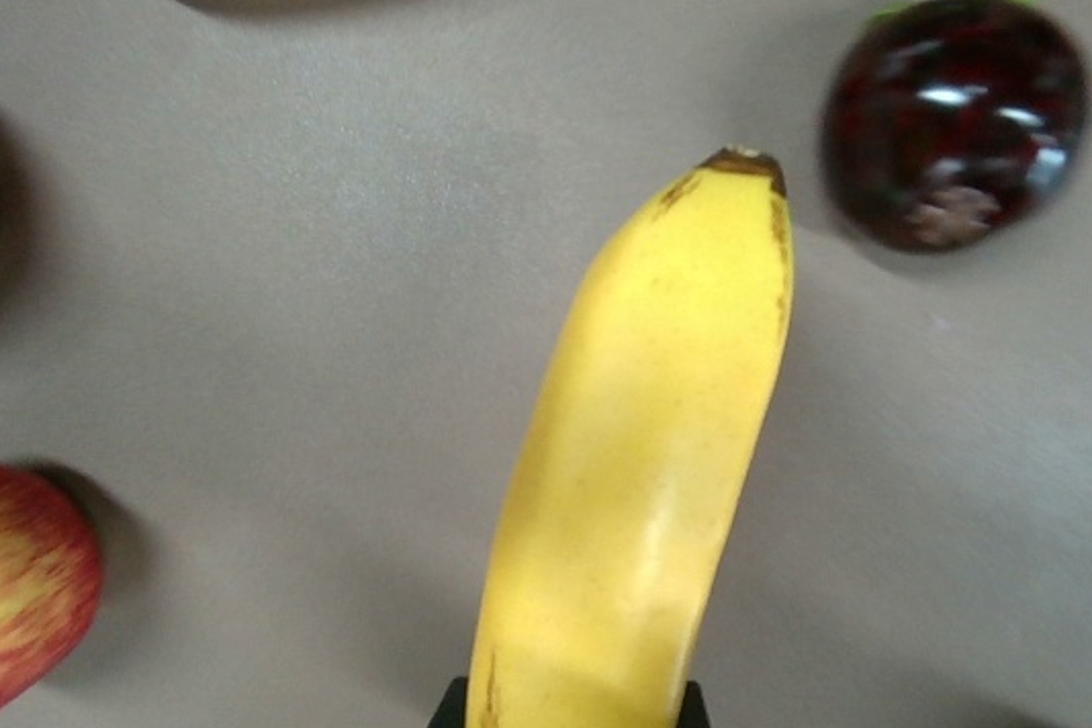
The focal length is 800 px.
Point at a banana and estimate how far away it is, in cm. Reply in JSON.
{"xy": [639, 448], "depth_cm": 11.8}
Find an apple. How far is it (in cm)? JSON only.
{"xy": [33, 567], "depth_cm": 20.9}
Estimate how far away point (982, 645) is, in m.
0.254
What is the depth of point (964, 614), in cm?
25.2
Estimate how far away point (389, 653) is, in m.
0.257
